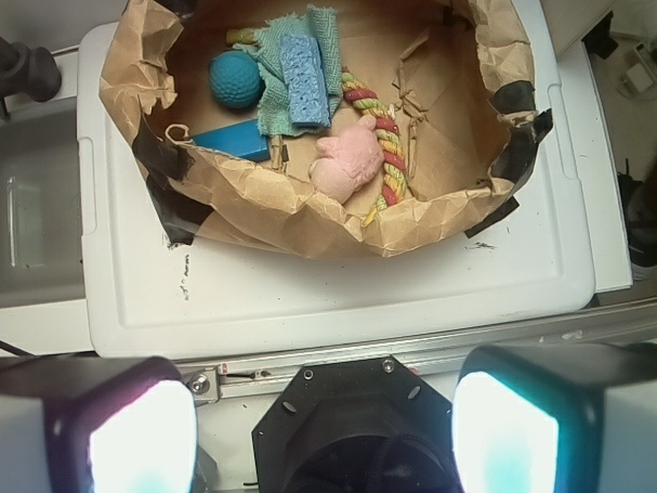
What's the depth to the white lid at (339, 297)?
27.9 centimetres or so.
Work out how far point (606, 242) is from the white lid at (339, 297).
My estimate is 22.8 centimetres.
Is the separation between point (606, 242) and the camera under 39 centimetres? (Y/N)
Y.
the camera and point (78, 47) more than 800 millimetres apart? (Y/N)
N.
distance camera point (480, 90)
Approximately 28.0 centimetres.
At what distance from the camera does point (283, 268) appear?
Depth: 27.8 centimetres.
